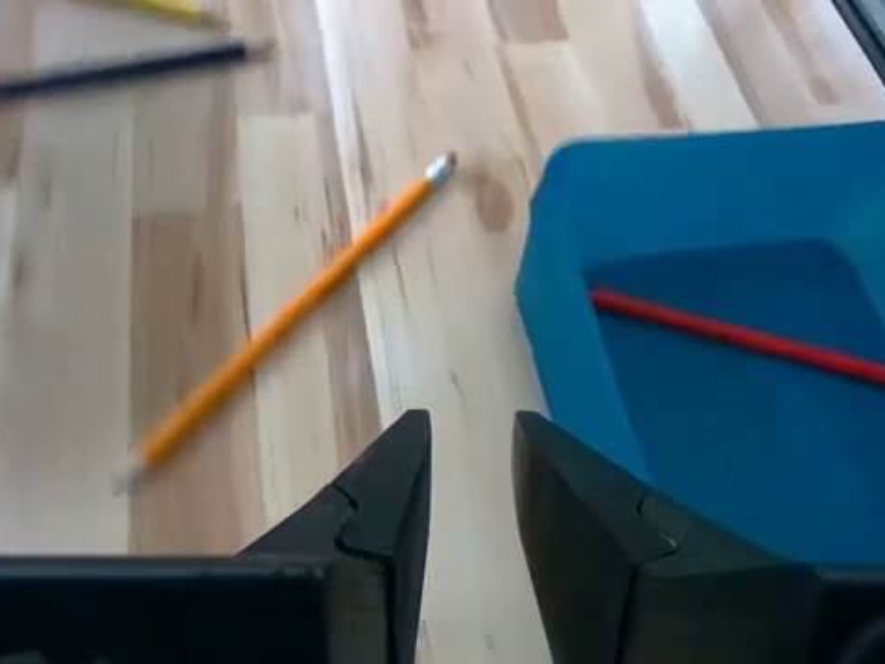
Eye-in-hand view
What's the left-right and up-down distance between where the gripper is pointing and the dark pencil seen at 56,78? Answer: left 7.0 inches; up 2.9 inches
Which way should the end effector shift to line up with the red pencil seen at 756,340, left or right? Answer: right
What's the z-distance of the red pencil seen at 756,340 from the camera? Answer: 10.1 inches
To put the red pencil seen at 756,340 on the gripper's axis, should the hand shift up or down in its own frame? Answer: down
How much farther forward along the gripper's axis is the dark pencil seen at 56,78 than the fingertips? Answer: 7.6 inches
